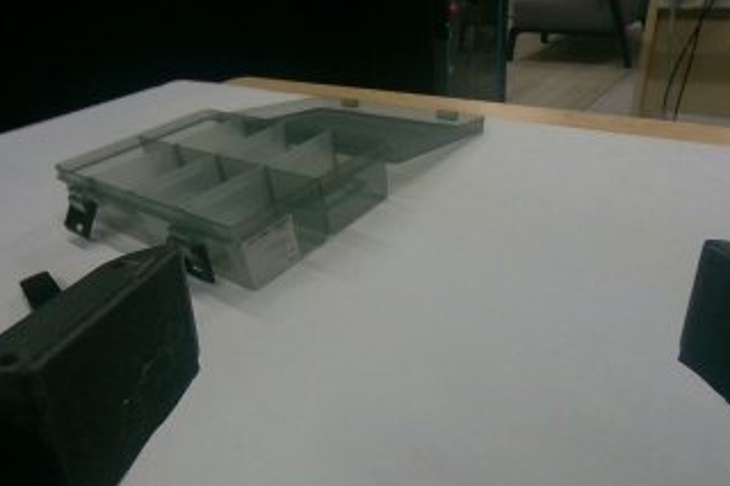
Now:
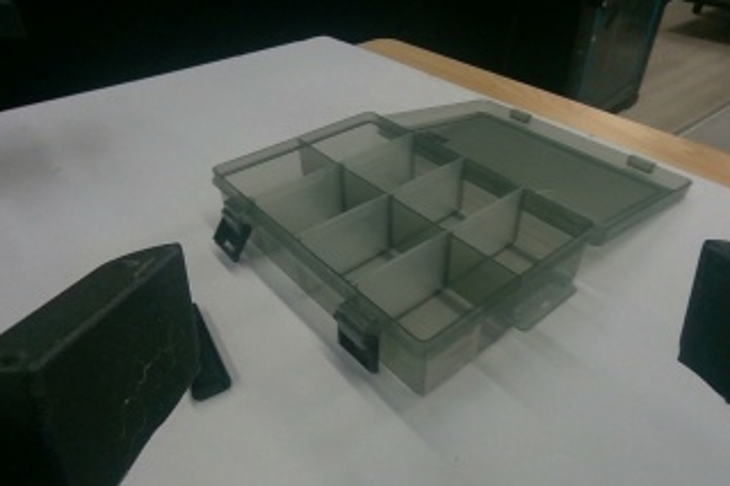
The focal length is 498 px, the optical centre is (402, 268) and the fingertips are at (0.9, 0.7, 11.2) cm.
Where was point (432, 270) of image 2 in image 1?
[257, 195]
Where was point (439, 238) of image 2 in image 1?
[256, 171]
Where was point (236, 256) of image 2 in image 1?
[87, 235]
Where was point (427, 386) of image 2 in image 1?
[255, 279]
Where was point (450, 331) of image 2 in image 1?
[256, 220]
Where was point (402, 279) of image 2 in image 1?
[229, 206]
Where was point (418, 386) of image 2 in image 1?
[248, 280]
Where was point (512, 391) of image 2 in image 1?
[331, 273]
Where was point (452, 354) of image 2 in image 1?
[271, 248]
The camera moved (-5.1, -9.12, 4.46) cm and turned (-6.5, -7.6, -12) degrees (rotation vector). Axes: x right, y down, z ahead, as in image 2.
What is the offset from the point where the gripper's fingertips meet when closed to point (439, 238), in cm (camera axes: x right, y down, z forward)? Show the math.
Same point in image 1: (256, 171)
Lens distortion: small
Without the rotation = (256, 171) rotated by (6.5, 7.6, 12) degrees = (351, 93)
Parallax in y = 93 - 238 = -145 px
Pixels from centre = 93 - 268 = -175 px
Depth = (focal length * move down - pixels from centre * move ahead) / parallax = (498 * (-9.12) - (-175) * 4.46) / (-145) = (-4541.76 - (-780.5)) / (-145) = -3761.26 / (-145) = 25.9 cm
Right of the camera = (x - centre x) * depth / focal length = (439 - 402) * 25.9 / 498 = 1.9 cm
Down from the camera = (y - centre y) * depth / focal length = (238 - 268) * 25.9 / 498 = -1.6 cm
Offset = (right, down, depth) - fingertips = (1.9, -1.6, 25.9) - (0.9, 0.7, 11.2) = (1.0, -2.3, 14.7) cm
Between the fingers? no
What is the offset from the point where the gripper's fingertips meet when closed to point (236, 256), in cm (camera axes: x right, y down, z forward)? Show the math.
Same point in image 1: (87, 235)
Lens distortion: small
Without the rotation = (87, 235) rotated by (6.5, 7.6, 12) degrees = (186, 127)
Parallax in y = 127 - 256 = -129 px
Pixels from centre = 127 - 268 = -141 px
Depth = (focal length * move down - pixels from centre * move ahead) / parallax = (498 * (-9.12) - (-141) * 4.46) / (-129) = (-4541.76 - (-628.86)) / (-129) = -3912.9 / (-129) = 30.3 cm
Right of the camera = (x - centre x) * depth / focal length = (236 - 402) * 30.3 / 498 = -10.1 cm
Down from the camera = (y - centre y) * depth / focal length = (256 - 268) * 30.3 / 498 = -0.7 cm
Offset = (right, down, depth) - fingertips = (-10.1, -0.7, 30.3) - (0.9, 0.7, 11.2) = (-11.0, -1.4, 19.1) cm
Between the fingers? no
